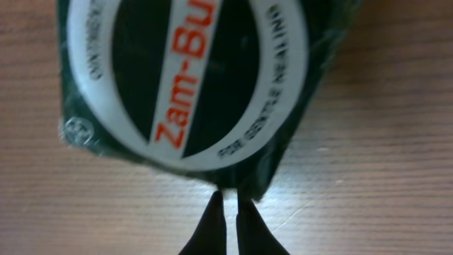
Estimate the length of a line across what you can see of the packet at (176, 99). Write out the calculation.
Actual size ≈ 6.5 cm
Edge pixels: (63, 99), (309, 99)
Size in pixels = 309 − 63 = 246 px
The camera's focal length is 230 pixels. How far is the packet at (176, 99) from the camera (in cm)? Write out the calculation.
Depth = focal length × actual size / size in pixels = 230 × 6.5 / 246 = 6.1 cm
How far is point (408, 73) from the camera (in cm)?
7.4
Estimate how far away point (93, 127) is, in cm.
6.2
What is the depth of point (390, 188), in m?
0.094
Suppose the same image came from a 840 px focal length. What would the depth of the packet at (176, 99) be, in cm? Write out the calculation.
Depth = focal length × actual size / size in pixels = 840 × 6.5 / 246 = 22.2 cm
